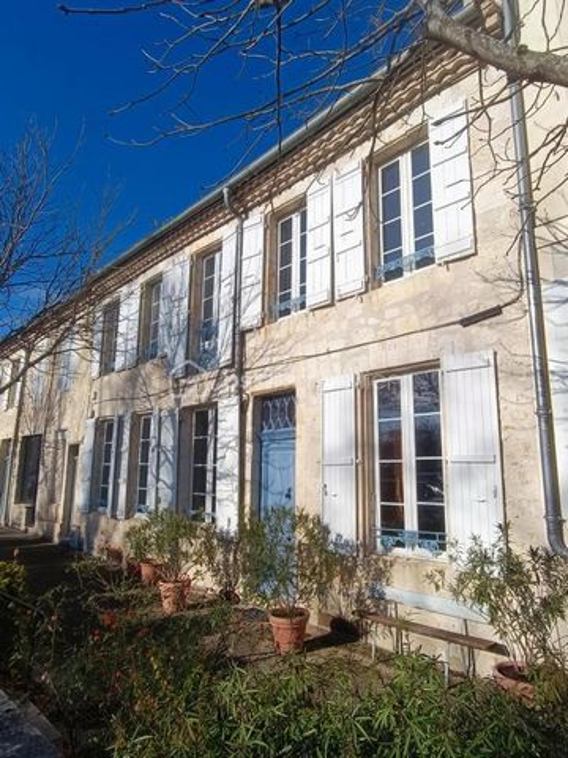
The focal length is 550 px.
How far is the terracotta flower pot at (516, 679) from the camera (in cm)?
393.9
